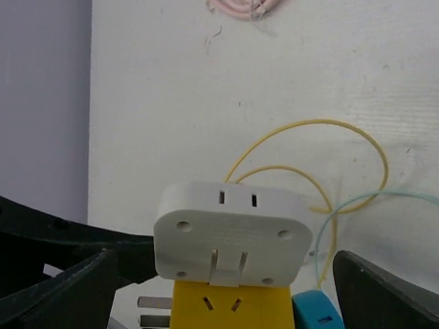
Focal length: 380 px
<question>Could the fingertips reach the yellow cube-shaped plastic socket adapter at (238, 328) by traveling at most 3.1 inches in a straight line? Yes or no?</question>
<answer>Yes.</answer>
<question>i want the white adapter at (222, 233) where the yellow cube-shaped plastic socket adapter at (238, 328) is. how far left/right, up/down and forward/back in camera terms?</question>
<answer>0.3 inches right, 1.7 inches down, 0.8 inches forward.</answer>
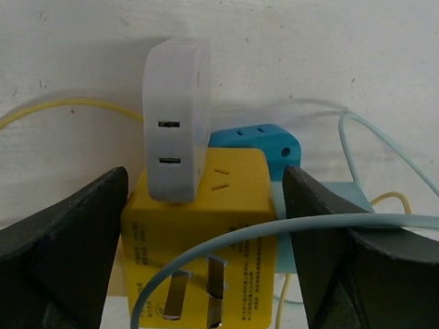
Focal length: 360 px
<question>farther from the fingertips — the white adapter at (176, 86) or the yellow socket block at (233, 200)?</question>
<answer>The white adapter.</answer>
